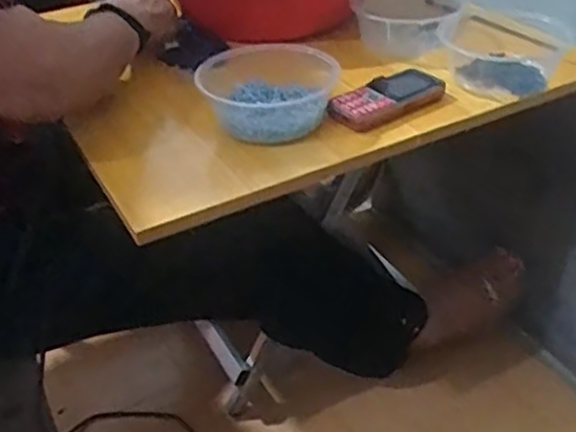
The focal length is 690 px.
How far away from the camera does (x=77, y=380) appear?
3.628 ft

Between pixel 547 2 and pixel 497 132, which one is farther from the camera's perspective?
pixel 497 132

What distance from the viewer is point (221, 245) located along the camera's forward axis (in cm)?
83.5

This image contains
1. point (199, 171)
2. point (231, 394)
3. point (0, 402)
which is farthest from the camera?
point (231, 394)

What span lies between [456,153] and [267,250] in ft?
1.729

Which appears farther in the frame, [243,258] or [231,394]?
[231,394]

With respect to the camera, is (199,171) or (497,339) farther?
(497,339)

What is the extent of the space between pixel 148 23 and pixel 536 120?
0.626 metres

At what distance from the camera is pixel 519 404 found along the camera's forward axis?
0.953m

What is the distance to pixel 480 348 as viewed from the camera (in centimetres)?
105.0

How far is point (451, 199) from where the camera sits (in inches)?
50.65

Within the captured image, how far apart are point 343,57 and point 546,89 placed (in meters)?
0.260

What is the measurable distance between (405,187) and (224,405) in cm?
57.1

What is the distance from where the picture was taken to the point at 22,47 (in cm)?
55.9

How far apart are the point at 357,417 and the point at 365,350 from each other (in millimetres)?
94

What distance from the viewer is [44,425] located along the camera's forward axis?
0.700m

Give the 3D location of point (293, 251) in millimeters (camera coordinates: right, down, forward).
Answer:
(7, 46, 908)

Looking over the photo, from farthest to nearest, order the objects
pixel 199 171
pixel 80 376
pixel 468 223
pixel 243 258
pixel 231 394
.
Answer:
1. pixel 468 223
2. pixel 80 376
3. pixel 231 394
4. pixel 243 258
5. pixel 199 171

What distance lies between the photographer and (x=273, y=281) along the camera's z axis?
0.917 meters

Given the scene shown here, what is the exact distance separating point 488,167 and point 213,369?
1.947 feet

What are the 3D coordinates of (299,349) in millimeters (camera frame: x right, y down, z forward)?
(16, 189, 978)

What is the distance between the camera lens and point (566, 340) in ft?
3.222

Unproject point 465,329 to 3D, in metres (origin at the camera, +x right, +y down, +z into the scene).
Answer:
(0.270, 0.173, 1.041)
